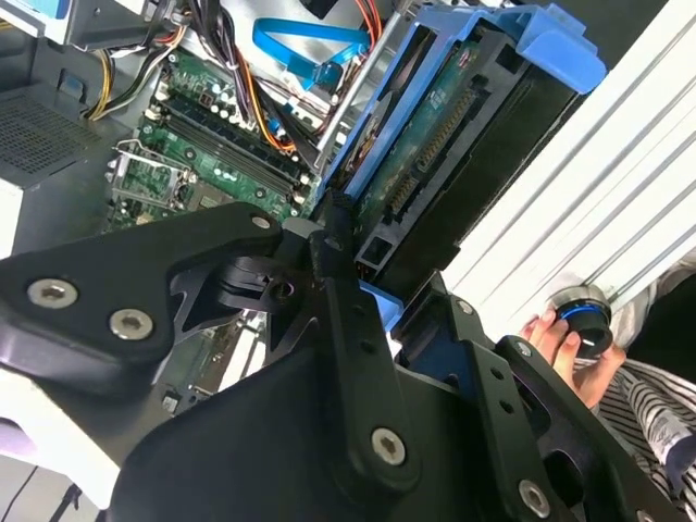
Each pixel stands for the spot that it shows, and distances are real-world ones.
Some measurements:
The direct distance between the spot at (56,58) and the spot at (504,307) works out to 0.52 m.
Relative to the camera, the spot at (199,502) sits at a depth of 0.05 m.
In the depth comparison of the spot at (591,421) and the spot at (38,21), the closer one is the spot at (591,421).
